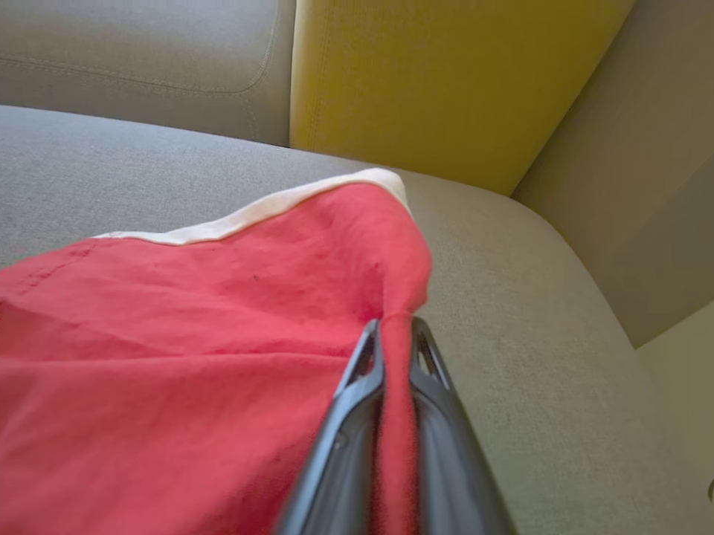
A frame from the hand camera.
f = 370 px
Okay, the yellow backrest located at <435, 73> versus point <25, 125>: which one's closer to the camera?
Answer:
Point <25, 125>.
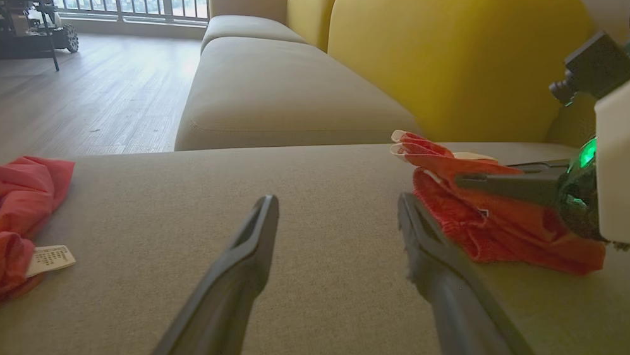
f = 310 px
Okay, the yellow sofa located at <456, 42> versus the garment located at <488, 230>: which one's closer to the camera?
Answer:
The garment.
